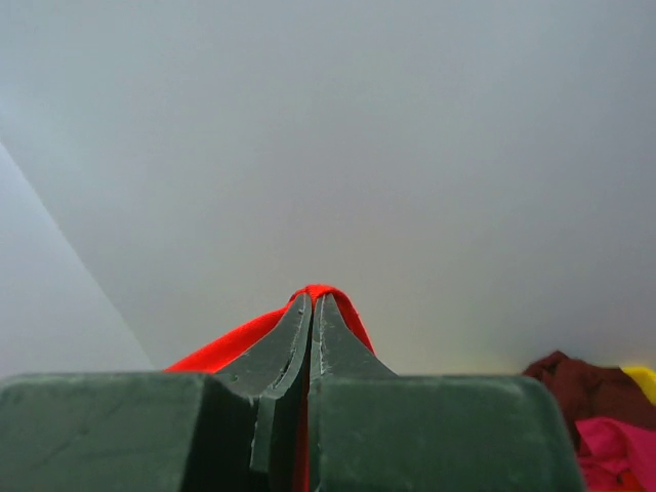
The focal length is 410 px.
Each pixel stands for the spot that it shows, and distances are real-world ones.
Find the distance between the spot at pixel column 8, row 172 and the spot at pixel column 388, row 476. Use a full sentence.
The segment joining the spot at pixel column 8, row 172 and the spot at pixel column 388, row 476 has a length of 1094 mm.

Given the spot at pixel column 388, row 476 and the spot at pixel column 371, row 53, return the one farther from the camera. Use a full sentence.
Comparing the spot at pixel column 388, row 476 with the spot at pixel column 371, row 53, the object at greater depth is the spot at pixel column 371, row 53.

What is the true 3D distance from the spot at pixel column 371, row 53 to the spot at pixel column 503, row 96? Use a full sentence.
The spot at pixel column 371, row 53 and the spot at pixel column 503, row 96 are 205 mm apart.

